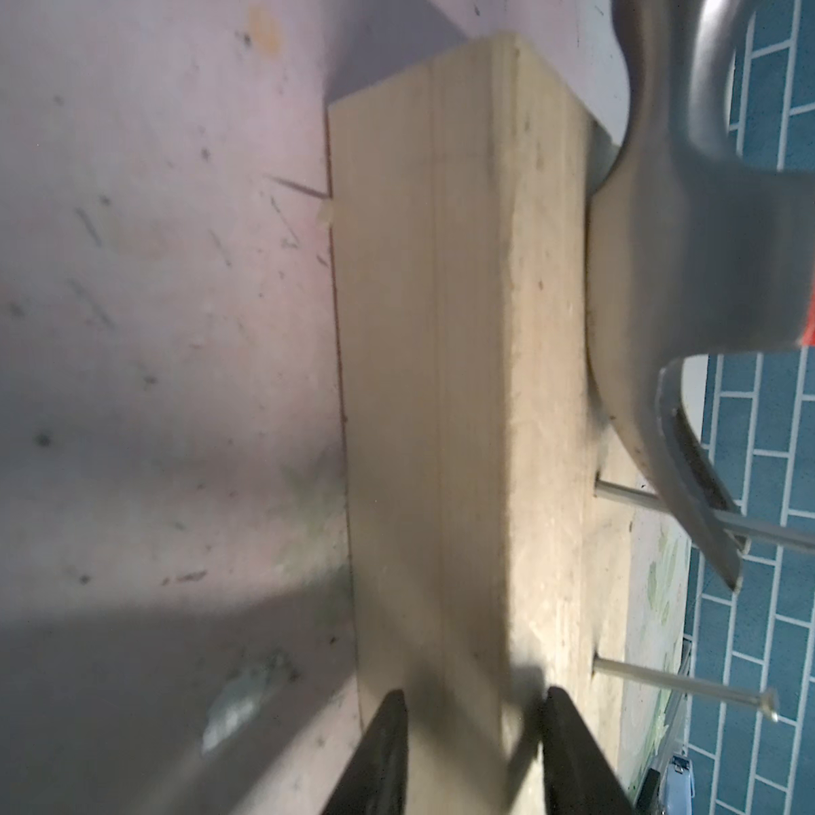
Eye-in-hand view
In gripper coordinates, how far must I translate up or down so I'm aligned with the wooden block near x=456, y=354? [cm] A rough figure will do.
up by 7
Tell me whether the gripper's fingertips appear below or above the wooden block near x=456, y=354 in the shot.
below
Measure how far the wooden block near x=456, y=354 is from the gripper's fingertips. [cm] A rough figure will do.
7
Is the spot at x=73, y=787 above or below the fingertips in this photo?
below
